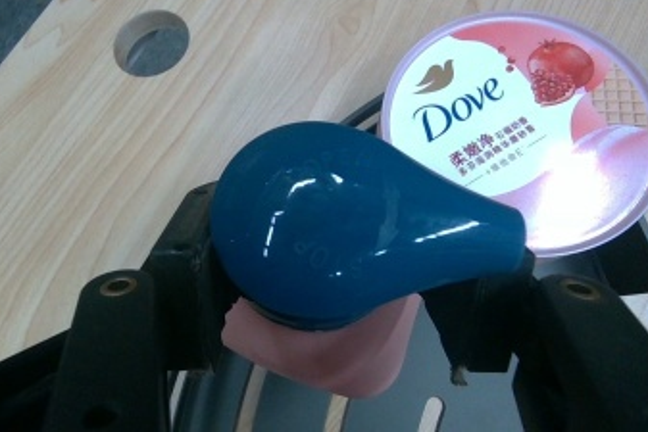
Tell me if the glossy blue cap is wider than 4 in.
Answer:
no
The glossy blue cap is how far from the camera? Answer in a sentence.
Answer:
The distance from the camera to the glossy blue cap is 2.9 in.
